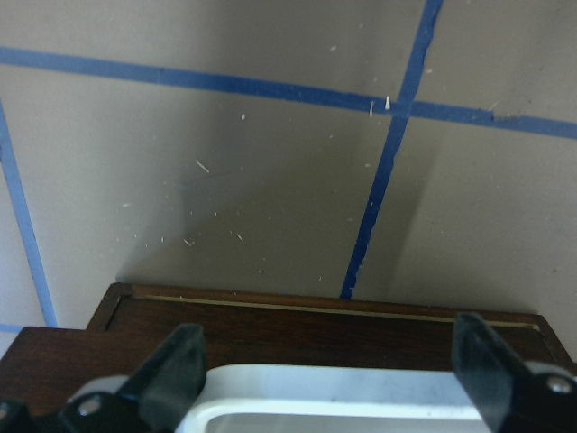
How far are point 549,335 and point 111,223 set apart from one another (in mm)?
343

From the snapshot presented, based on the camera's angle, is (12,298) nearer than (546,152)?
No

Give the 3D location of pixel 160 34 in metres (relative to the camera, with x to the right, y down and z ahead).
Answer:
(-0.072, -0.097, 0.226)

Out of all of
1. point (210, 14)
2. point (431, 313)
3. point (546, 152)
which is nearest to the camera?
point (210, 14)

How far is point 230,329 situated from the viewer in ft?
0.989

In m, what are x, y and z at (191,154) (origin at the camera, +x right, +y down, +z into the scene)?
(-0.066, -0.038, 0.266)

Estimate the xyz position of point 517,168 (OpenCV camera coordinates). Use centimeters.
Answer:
(14.2, -3.0, 26.9)

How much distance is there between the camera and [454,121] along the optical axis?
25.2 cm

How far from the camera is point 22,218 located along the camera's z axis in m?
0.296

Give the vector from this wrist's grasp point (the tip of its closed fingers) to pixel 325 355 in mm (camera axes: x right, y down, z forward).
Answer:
(10, 59, 135)

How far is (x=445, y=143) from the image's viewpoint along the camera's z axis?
260 millimetres

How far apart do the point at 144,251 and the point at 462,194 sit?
0.749ft

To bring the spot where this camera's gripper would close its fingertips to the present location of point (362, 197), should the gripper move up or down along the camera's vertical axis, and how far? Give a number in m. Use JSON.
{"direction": "up", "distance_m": 0.051}

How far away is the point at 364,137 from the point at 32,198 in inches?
8.88

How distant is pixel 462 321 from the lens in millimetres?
134

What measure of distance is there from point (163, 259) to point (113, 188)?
0.065m

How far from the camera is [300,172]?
0.272 m

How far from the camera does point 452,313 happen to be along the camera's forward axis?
33.7 cm

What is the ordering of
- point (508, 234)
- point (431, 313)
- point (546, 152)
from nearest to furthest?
point (546, 152), point (508, 234), point (431, 313)

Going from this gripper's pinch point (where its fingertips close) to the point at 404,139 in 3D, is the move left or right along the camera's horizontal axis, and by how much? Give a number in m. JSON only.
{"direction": "right", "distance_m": 0.055}

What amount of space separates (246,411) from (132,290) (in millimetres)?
190

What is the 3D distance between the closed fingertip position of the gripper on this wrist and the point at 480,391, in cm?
5.8

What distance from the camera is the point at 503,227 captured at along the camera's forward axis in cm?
29.6

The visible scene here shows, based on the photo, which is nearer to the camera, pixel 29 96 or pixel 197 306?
pixel 29 96

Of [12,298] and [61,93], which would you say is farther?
[12,298]

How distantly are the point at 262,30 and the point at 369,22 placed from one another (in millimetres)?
56

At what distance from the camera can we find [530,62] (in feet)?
0.760
